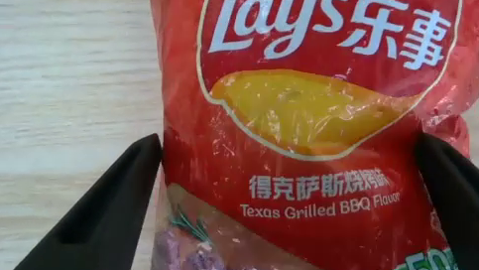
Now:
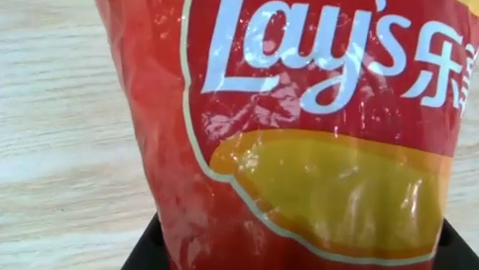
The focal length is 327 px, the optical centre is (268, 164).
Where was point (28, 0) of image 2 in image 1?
out of view
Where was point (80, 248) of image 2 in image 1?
hidden
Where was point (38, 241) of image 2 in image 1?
hidden
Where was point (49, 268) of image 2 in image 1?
hidden
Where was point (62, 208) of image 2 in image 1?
hidden
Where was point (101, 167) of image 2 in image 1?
hidden
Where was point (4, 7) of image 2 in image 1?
out of view
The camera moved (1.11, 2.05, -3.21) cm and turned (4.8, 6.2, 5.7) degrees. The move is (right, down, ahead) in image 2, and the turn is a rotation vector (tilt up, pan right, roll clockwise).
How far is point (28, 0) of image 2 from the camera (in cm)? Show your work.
Match in image 1: out of view, so can't triangulate
Estimated depth ≈ 18.3 cm
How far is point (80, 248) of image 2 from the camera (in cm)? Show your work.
Match in image 1: hidden, so can't triangulate
Estimated depth ≈ 19.1 cm
